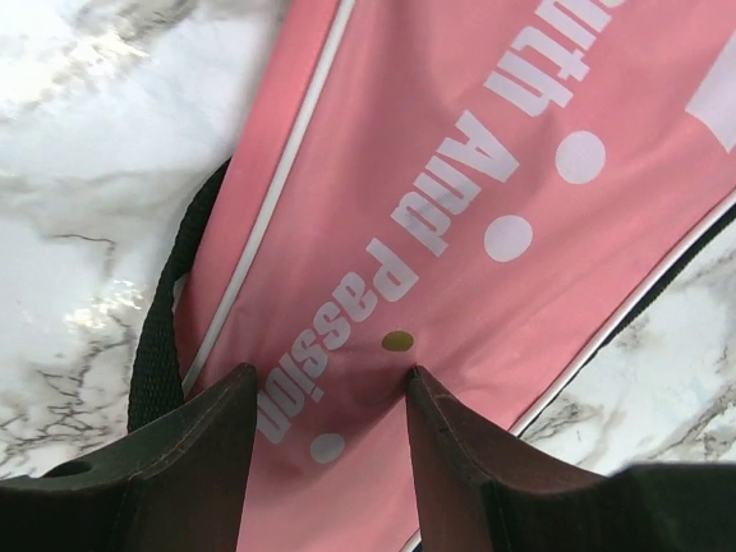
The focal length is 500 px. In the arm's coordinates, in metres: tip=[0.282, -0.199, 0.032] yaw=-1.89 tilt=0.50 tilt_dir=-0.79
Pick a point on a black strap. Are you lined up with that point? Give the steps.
Black strap: pixel (157, 395)
Where the gripper would land: (330, 375)
Error right in the image ~ -0.049 m
Error up in the image ~ -0.001 m
Image right, in the arm's axes = (cos(yaw), sin(yaw)) = (cos(-1.89), sin(-1.89)) = (-0.314, -0.949)
Image up, in the arm's axes = (-sin(yaw), cos(yaw)) = (0.949, -0.314)
Move = error right * image right + error up * image up = -0.049 * (-0.314, -0.949) + (-0.001) * (0.949, -0.314) = (0.014, 0.047) m
New position = tip + move = (0.282, -0.199) + (0.014, 0.047) = (0.296, -0.152) m
Length of the move = sqrt(0.014**2 + 0.047**2) = 0.049 m
Lined up (within 0.02 m)? 0.049 >= 0.02, so no
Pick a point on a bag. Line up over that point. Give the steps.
Bag: pixel (467, 179)
Where the gripper would land: (330, 375)
Error right in the image ~ 0.035 m
Error up in the image ~ 0.057 m
Image right, in the arm's axes = (cos(yaw), sin(yaw)) = (cos(-1.89), sin(-1.89)) = (-0.314, -0.949)
Image up, in the arm's axes = (-sin(yaw), cos(yaw)) = (0.949, -0.314)
Move = error right * image right + error up * image up = 0.035 * (-0.314, -0.949) + 0.057 * (0.949, -0.314) = (0.043, -0.051) m
New position = tip + move = (0.282, -0.199) + (0.043, -0.051) = (0.325, -0.250) m
Length of the move = sqrt(0.043**2 + (-0.051)**2) = 0.067 m
Lined up to begin with (within 0.02 m)? 0.067 >= 0.02, so no
